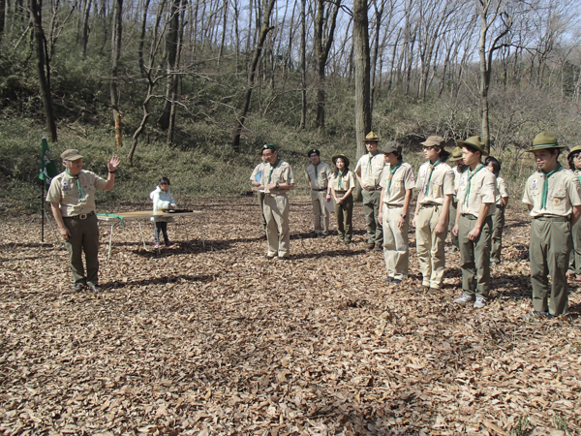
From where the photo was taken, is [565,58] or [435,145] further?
[565,58]

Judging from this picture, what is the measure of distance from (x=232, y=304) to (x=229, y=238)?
12.6ft

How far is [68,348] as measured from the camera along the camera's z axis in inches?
175

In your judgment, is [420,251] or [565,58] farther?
[565,58]

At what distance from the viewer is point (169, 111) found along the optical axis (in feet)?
74.3

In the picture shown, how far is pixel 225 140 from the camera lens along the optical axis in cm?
2355

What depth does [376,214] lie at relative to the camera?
805cm

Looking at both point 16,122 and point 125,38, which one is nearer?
point 16,122

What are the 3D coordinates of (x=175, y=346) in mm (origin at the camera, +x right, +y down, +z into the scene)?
(-1186, 1326, 4461)

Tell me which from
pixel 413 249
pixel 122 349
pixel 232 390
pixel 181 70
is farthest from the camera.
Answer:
pixel 181 70

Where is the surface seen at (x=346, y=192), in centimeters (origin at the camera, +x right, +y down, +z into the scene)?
(113, -52, 877)

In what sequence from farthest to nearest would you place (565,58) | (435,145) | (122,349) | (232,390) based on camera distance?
(565,58) > (435,145) > (122,349) > (232,390)

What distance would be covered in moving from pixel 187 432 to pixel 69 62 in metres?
23.0

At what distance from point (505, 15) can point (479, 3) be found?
1.03 m

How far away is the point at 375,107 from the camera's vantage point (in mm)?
35906

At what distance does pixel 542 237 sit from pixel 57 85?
22618 millimetres

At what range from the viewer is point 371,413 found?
3.28m

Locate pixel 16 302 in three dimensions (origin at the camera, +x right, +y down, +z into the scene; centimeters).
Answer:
(-356, 110, 561)

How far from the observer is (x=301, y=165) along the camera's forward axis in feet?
77.5

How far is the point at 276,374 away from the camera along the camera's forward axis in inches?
152

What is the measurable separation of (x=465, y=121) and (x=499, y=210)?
81.8ft

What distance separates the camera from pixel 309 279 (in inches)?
261

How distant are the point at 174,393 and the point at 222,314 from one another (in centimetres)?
171
